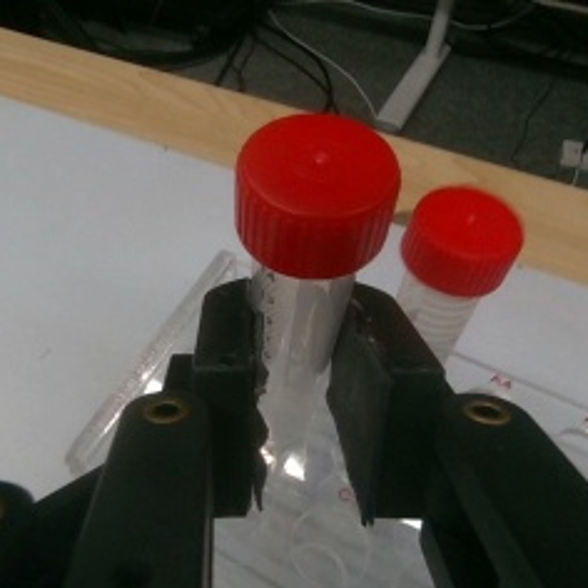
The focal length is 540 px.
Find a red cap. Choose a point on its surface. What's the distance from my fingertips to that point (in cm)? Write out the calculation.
Where the fingertips would meet: at (283, 330), depth ≈ 11.2 cm
Red cap: at (317, 183), depth ≈ 5.4 cm
Forward = object depth - fingertip depth = 5.4 - 11.2 = -5.8 cm
Right of the fingertips ≈ -0.1 cm
Down from the fingertips ≈ -1.8 cm
Straight-line distance = √(forward² + right² + down²) = √((-5.8)² + (-0.1)² + (-1.8)²) = 6.1 cm
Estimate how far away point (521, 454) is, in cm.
6.3
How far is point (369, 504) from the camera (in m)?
0.080
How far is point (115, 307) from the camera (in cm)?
24.9
